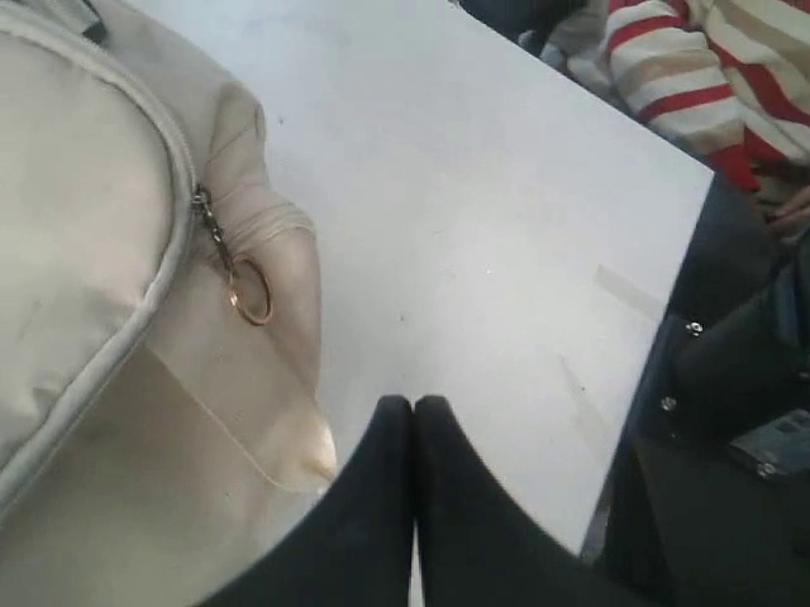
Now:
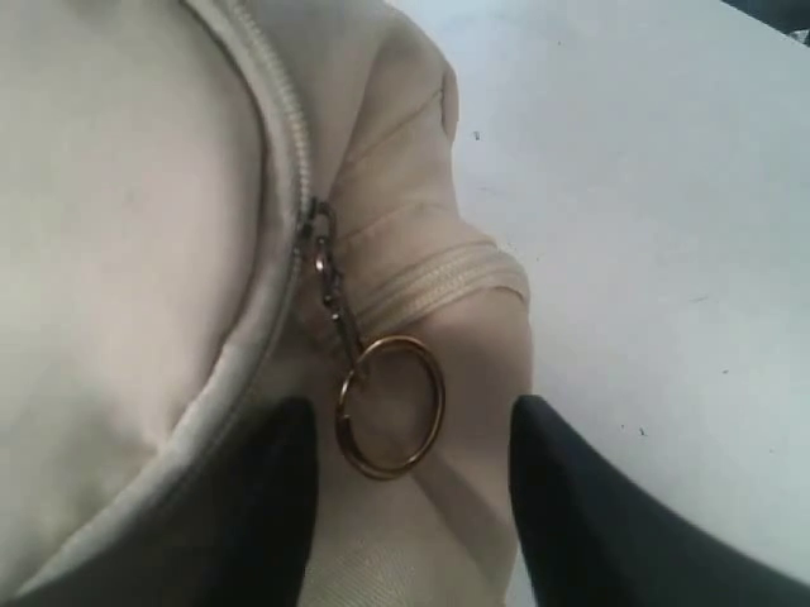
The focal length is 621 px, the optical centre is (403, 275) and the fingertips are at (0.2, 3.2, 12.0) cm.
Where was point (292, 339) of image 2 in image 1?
[189, 256]
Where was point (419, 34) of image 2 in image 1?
[239, 86]
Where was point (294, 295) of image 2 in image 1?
[192, 232]
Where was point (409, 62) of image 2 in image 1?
[235, 104]
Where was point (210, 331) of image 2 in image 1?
[154, 251]
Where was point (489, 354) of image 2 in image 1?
[295, 264]
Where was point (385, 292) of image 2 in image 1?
[233, 229]
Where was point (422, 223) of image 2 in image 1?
[250, 195]
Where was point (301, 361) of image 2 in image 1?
[194, 267]
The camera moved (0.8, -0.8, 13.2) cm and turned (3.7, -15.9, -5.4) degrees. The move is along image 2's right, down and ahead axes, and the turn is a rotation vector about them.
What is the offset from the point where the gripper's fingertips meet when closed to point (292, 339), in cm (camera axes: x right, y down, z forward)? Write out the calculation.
In image 1: (189, 256)
Lens distortion: small
Corrected for the turn = (189, 256) rotated by (-3.7, 15.9, 5.4) degrees = (370, 285)
Disparity in x = 370 - 292 = 78 px
Pixels from centre = 370 - 403 = -33 px
Depth = (focal length * move right - pixels from centre * move ahead) / disparity = (621 * 0.8 - (-33) * 13.2) / 78 = (496.8 - (-435.6)) / 78 = 932.4 / 78 = 12.0 cm
Right of the camera = (x - centre x) * depth / focal length = (292 - 403) * 12.0 / 621 = -2.1 cm
Down from the camera = (y - centre y) * depth / focal length = (339 - 275) * 12.0 / 621 = 1.2 cm
Offset = (right, down, depth) - fingertips = (-2.1, 1.2, 12.0) - (0.2, 3.2, 12.0) = (-2.3, -2.0, 0.0) cm
Is that point where the fingertips would close? no
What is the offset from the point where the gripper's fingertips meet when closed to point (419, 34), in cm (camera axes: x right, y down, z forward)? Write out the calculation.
In image 1: (239, 86)
Lens distortion: small
Corrected for the turn = (239, 86) rotated by (-3.7, 15.9, 5.4) degrees = (432, 128)
Disparity in y = 128 - 34 = 94 px
Pixels from centre = 128 - 275 = -147 px
Depth = (focal length * move down - pixels from centre * move ahead) / disparity = (621 * (-0.8) - (-147) * 13.2) / 94 = (-496.8 - (-1940.4)) / 94 = 1443.6 / 94 = 15.4 cm
Right of the camera = (x - centre x) * depth / focal length = (419 - 403) * 15.4 / 621 = 0.4 cm
Down from the camera = (y - centre y) * depth / focal length = (34 - 275) * 15.4 / 621 = -6.0 cm
Offset = (right, down, depth) - fingertips = (0.4, -6.0, 15.4) - (0.2, 3.2, 12.0) = (0.2, -9.2, 3.4) cm
Is that point where the fingertips would close? no
